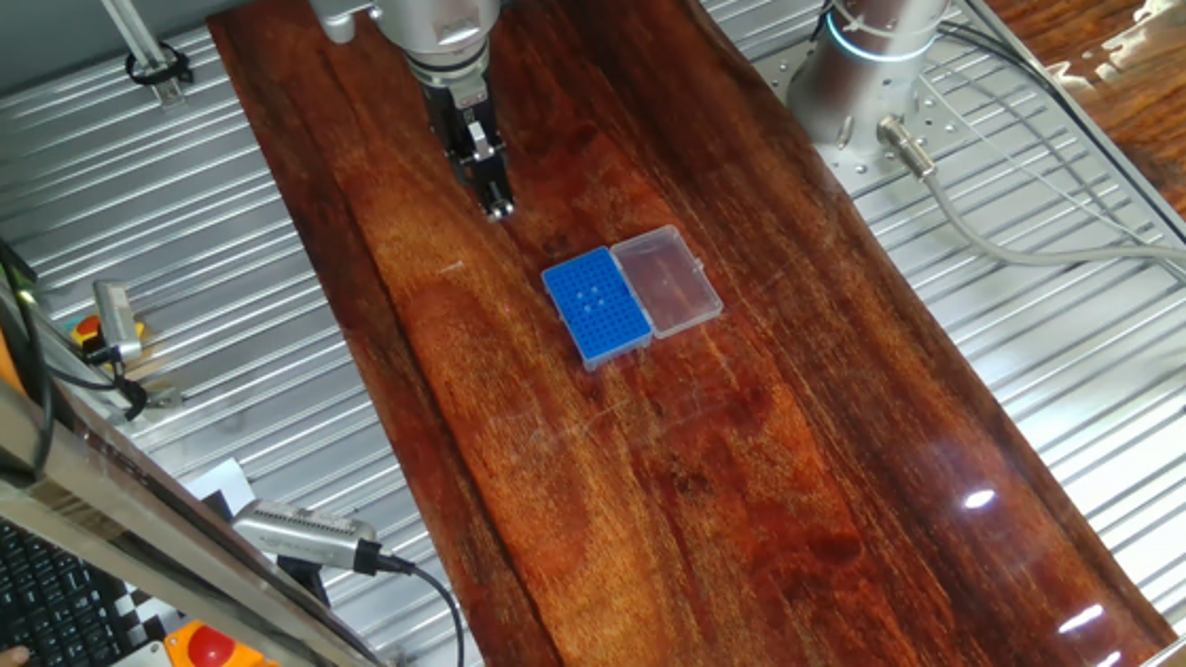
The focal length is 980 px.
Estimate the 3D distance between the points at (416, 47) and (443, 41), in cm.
2.3
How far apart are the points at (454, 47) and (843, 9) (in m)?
0.498
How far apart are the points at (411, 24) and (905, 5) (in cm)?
54.0
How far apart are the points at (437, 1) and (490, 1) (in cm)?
5.2
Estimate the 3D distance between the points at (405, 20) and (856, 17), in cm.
53.6
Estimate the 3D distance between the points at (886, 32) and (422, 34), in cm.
54.1
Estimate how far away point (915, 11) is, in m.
1.015
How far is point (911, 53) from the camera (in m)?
1.080
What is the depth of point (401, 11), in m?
0.705
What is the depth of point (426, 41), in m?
0.729
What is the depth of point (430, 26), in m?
0.715
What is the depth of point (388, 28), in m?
0.732
